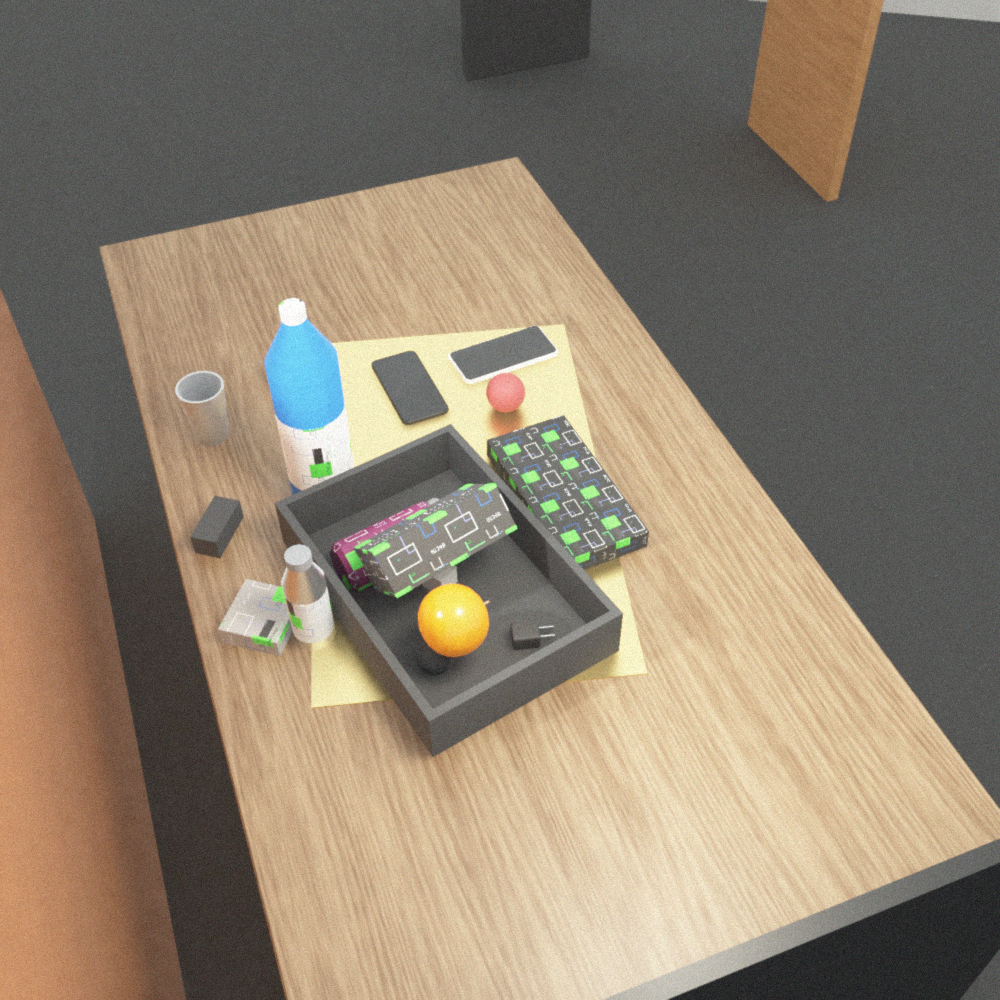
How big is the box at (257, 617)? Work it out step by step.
Actual size ≈ 8.6 cm
Endpoints: (250, 648), (266, 583)
Size in the image = sqrt((266 - 250)^2 + (648 - 583)^2) = 67 px
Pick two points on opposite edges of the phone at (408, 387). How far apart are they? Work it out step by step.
Actual size ≈ 7.1 cm
Endpoints: (389, 398), (429, 376)
Size in the image = sqrt((429 - 389)^2 + (398 - 376)^2) = 46 px
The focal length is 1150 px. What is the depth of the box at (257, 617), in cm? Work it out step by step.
Depth = focal length * actual size / size in the image = 1150 * 8.6 / 67 = 147.6 cm
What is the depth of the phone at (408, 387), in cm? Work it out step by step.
Depth = focal length * actual size / size in the image = 1150 * 7.1 / 46 = 177.5 cm
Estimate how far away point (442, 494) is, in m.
1.55
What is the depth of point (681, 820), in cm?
123.4
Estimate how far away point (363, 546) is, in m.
1.38
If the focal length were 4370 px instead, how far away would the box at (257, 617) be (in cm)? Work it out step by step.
Depth = focal length * actual size / size in the image = 4370 * 8.6 / 67 = 560.9 cm
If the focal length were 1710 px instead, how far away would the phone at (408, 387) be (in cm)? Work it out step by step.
Depth = focal length * actual size / size in the image = 1710 * 7.1 / 46 = 263.9 cm
